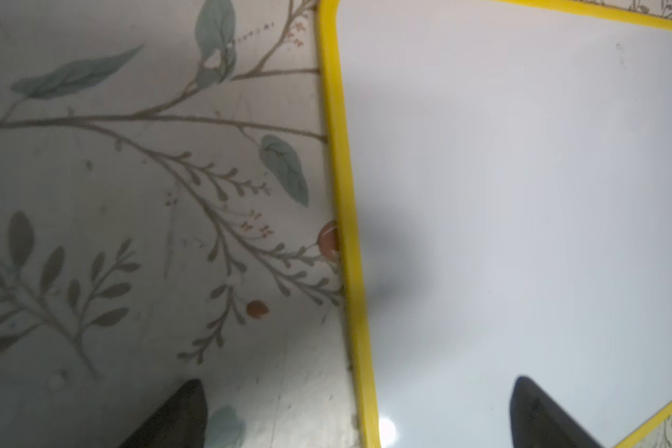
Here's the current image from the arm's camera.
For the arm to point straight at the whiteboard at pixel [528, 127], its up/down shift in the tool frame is 4.2 centimeters up.
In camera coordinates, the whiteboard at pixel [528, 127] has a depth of 15.9 centimeters.
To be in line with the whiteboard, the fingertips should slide 7.8 centimeters right.
